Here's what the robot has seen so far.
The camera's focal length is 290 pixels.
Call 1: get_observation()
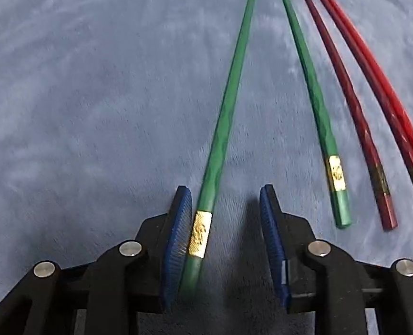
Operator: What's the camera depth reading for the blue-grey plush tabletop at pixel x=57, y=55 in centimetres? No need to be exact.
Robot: 15 cm
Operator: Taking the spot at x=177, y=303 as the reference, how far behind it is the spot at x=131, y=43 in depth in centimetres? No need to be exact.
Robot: 5 cm
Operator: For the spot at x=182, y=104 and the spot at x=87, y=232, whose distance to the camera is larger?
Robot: the spot at x=182, y=104
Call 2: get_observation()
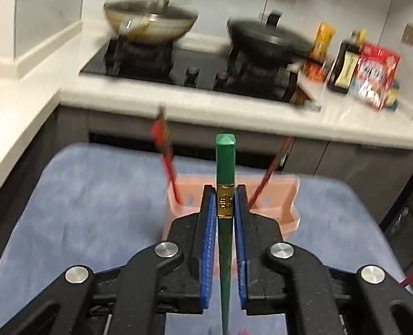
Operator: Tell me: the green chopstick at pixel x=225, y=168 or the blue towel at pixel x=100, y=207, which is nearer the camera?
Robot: the green chopstick
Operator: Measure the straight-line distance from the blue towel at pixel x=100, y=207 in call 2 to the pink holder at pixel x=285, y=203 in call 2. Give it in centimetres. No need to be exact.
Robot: 30 cm
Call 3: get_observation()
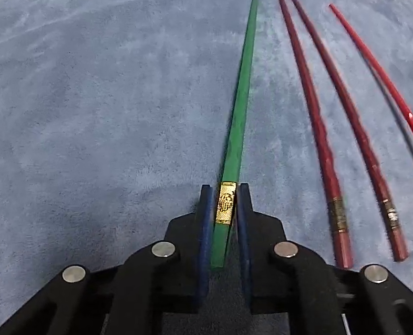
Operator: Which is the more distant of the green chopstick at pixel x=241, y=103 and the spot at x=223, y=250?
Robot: the green chopstick at pixel x=241, y=103
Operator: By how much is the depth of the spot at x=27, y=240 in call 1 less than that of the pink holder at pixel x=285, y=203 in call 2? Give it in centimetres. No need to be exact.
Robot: 32 cm
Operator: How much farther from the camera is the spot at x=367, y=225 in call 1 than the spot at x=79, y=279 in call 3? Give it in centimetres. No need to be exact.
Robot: 7 cm
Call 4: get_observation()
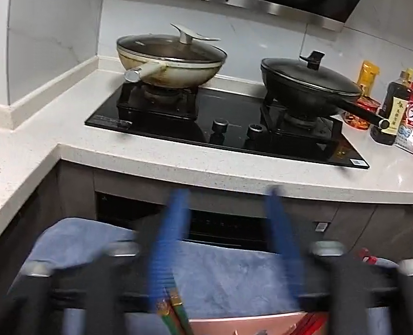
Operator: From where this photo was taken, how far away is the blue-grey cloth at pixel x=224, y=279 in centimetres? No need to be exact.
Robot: 45 cm
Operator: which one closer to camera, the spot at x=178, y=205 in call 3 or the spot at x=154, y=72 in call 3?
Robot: the spot at x=178, y=205 in call 3
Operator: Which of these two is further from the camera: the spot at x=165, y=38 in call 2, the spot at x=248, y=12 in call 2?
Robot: the spot at x=248, y=12 in call 2
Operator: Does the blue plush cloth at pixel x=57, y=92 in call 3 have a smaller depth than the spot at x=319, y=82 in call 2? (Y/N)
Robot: Y
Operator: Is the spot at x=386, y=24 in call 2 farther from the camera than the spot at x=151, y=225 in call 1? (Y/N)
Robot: Y
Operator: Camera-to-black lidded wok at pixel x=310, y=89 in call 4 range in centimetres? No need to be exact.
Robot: 70 cm
